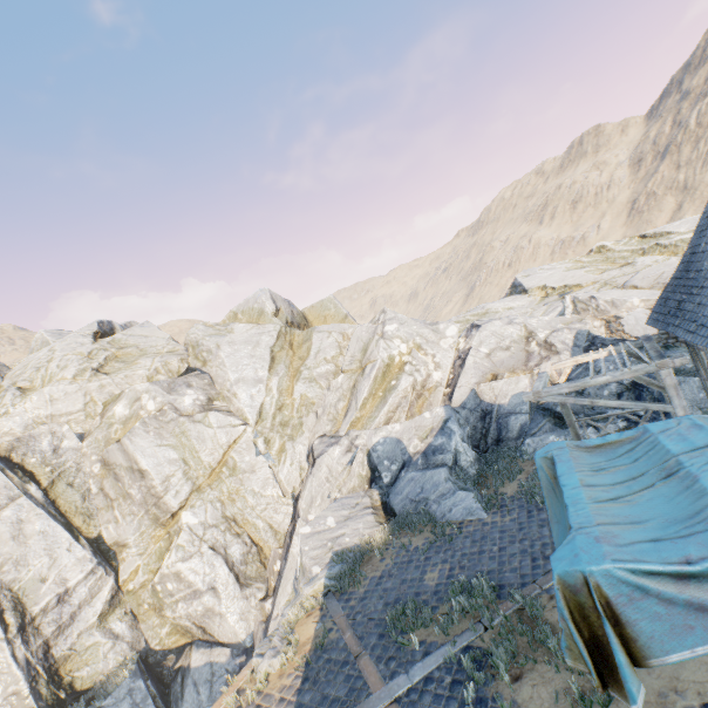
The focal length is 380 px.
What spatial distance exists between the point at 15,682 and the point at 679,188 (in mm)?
83736

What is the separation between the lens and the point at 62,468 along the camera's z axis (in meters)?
21.1

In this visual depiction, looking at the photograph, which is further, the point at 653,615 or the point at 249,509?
the point at 249,509

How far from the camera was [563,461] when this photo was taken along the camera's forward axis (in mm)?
5921

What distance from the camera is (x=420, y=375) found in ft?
60.9

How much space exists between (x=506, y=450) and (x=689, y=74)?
10232cm

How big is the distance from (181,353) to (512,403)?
21.5 metres

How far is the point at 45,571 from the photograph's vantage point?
1812cm

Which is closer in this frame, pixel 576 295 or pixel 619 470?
pixel 619 470

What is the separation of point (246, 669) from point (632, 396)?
14.3 meters

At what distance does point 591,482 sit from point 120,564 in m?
22.9

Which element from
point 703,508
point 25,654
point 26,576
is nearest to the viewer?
point 703,508

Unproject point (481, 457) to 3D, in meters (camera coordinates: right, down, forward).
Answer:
(4.85, 3.95, 14.37)

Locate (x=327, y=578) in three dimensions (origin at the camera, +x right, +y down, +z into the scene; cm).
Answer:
(-75, 637, 1071)

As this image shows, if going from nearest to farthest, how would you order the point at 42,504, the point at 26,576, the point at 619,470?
the point at 619,470, the point at 26,576, the point at 42,504

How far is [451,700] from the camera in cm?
632

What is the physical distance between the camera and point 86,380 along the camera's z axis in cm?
2325

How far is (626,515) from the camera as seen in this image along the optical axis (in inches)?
173

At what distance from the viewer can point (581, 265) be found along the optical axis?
26.1 meters

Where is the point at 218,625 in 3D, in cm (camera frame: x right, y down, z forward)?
(-630, 1262, 1756)

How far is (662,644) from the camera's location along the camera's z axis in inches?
142

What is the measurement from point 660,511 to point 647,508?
5.8 inches

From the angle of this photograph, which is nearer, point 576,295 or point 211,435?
point 576,295
